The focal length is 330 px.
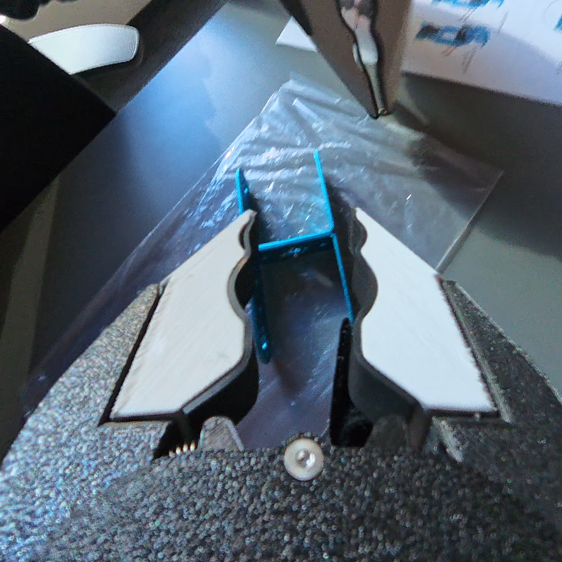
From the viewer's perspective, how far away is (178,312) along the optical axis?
0.09 meters

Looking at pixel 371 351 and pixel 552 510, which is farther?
pixel 371 351

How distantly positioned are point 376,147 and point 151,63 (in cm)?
155.7

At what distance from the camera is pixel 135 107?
288mm

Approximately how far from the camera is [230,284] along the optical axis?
9.4 cm

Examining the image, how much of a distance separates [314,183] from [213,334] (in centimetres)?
17.7

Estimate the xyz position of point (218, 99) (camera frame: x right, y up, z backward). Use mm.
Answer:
(-52, 154, -270)

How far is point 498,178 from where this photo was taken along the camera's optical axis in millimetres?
201

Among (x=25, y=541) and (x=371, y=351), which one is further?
(x=371, y=351)

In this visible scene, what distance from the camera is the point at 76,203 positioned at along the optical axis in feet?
0.91

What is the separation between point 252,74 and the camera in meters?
0.27

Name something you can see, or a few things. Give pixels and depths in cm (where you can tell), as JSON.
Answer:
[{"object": "clear plastic bag", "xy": [405, 175]}, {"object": "blue metal U-shaped bracket", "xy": [297, 246], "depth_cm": 20.4}]

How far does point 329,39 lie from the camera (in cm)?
18.2

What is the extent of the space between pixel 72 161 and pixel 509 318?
34.7 cm

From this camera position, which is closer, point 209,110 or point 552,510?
point 552,510

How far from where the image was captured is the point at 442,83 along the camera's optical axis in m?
0.22

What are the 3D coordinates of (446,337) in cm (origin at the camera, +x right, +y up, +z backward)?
(3.8, -1.2, -7.5)

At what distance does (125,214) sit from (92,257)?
0.04m
